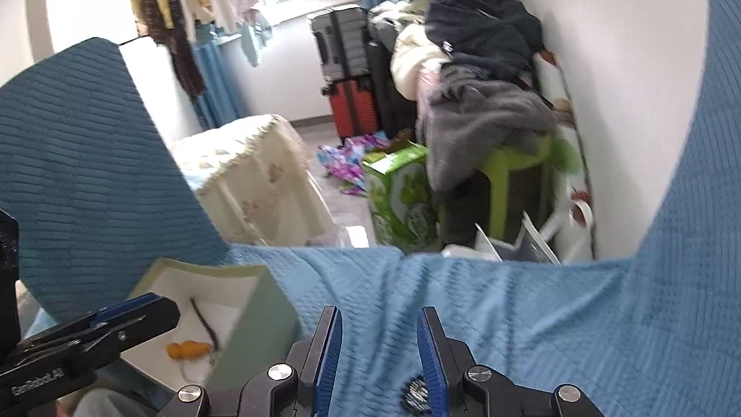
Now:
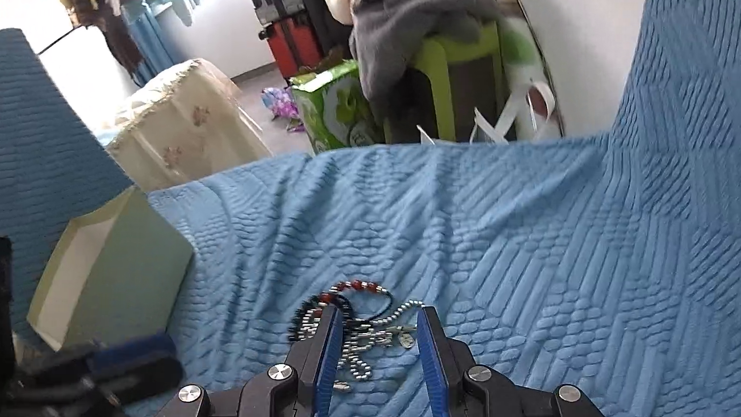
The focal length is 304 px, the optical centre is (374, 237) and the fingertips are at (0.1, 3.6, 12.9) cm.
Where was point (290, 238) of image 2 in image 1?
[398, 328]
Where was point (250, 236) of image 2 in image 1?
[357, 318]
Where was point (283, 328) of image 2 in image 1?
[392, 394]
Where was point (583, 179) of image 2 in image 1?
[606, 298]
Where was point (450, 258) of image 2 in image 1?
[511, 353]
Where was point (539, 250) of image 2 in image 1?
[568, 351]
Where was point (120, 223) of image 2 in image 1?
[254, 296]
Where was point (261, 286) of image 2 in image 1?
[375, 361]
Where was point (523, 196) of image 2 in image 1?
[563, 311]
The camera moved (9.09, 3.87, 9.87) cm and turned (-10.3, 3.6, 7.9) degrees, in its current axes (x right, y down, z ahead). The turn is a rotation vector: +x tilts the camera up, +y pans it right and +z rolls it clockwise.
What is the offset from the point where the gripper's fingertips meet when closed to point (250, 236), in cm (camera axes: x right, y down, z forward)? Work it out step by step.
Match in image 1: (357, 318)
Lens distortion: too large to triangulate
Estimated depth ≈ 29.3 cm
Right of the camera ≈ -12.8 cm
Down from the camera ≈ -0.1 cm
Offset = (right, down, depth) - fingertips = (-12.8, -0.1, 29.3) - (0.1, 3.6, 12.9) = (-12.9, -3.7, 16.4) cm
Between the fingers? no
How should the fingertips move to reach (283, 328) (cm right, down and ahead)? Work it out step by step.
Match in image 1: (392, 394)
Lens distortion: too large to triangulate
Estimated depth ≈ 22.4 cm
Right of the camera ≈ -7.2 cm
Down from the camera ≈ 7.1 cm
Offset = (right, down, depth) - fingertips = (-7.2, 7.1, 22.4) - (0.1, 3.6, 12.9) = (-7.3, 3.5, 9.5) cm
Between the fingers? no
